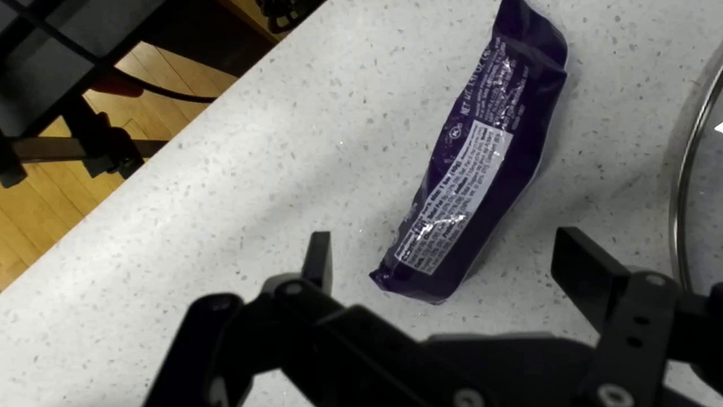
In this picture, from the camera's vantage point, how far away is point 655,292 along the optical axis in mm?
106

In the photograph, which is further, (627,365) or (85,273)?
(85,273)

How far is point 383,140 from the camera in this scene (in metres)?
0.204

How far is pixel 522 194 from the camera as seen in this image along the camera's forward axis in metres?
0.204

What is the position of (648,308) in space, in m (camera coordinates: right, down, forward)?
(0.065, 0.025, 0.094)

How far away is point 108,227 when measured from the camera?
0.220 m

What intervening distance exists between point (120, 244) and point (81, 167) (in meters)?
1.119

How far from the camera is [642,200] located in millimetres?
201

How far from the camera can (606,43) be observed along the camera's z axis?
0.628 ft

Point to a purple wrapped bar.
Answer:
[471,164]

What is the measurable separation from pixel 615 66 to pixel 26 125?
0.348 metres

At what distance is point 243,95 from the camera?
0.674 feet

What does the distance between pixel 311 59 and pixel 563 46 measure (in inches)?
4.56

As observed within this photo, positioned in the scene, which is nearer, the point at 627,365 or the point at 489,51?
the point at 627,365

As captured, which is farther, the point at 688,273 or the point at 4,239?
the point at 4,239

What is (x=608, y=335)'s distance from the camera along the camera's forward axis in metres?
0.084

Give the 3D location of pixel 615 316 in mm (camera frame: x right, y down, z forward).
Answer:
(55, 26, 91)

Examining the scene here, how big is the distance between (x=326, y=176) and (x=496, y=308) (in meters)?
0.112
